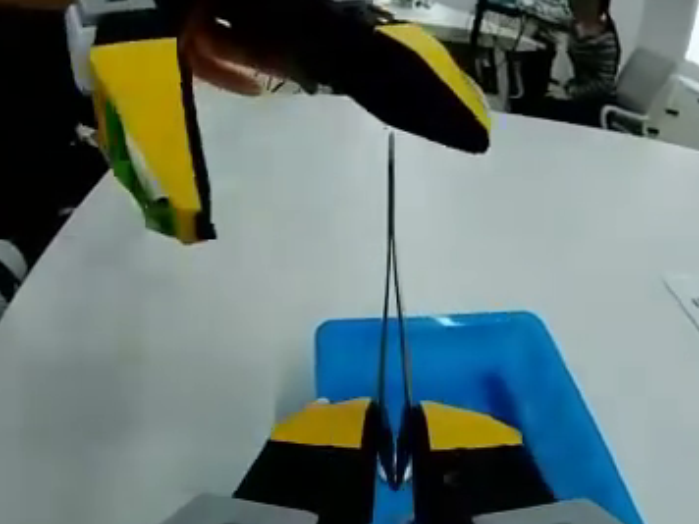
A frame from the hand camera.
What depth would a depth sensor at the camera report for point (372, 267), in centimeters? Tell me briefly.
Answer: Seen from the camera, point (372, 267) lies at a depth of 31.7 cm.
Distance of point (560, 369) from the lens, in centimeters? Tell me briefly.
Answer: Relative to the camera, point (560, 369) sits at a depth of 18.4 cm.
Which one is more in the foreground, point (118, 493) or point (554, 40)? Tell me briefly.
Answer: Between point (554, 40) and point (118, 493), the nearer to the camera turns out to be point (118, 493).
